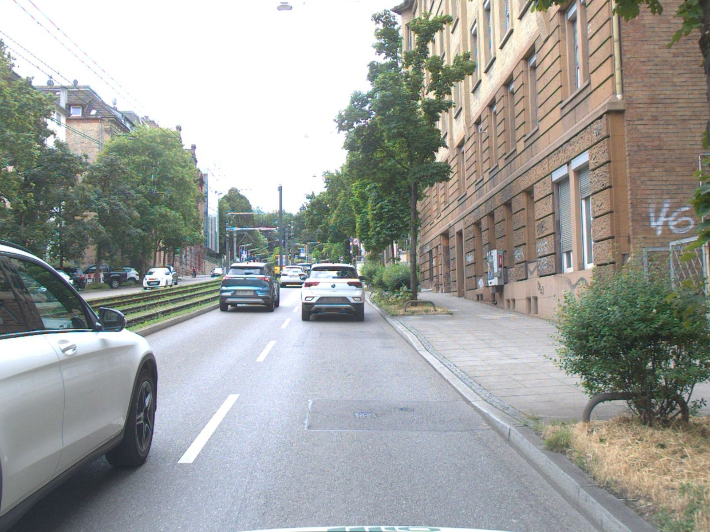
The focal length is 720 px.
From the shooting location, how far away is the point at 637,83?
13.3 metres

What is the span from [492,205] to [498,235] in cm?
112

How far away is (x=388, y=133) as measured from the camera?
18.8 metres

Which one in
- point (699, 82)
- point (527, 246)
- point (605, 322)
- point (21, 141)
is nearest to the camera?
point (605, 322)

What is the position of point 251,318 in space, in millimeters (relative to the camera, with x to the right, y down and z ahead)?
(-2945, 1427, 20432)

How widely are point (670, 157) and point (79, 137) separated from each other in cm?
7275

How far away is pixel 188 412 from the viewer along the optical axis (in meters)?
7.45

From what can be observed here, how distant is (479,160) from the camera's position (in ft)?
85.1

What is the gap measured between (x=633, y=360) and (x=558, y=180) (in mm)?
11634

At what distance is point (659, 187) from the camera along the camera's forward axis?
13.2 metres

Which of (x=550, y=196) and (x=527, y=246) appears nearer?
(x=550, y=196)

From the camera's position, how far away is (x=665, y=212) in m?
13.2

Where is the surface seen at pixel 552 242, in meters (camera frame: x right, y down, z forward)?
(4.63, -0.53, 16.84)

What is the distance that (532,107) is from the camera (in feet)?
63.5

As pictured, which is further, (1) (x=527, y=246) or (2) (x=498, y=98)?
(2) (x=498, y=98)

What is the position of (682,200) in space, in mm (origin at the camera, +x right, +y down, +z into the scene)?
(5985, -1142, 13174)

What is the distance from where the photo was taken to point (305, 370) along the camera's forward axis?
10.5m

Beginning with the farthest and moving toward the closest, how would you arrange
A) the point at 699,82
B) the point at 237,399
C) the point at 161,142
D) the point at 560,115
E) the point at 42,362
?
1. the point at 161,142
2. the point at 560,115
3. the point at 699,82
4. the point at 237,399
5. the point at 42,362

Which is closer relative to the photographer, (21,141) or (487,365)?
(487,365)

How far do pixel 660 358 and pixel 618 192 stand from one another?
7.66 m

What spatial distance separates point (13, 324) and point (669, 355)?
4.69 metres

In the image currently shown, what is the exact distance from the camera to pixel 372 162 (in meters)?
21.2

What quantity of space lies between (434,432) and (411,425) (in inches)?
10.9
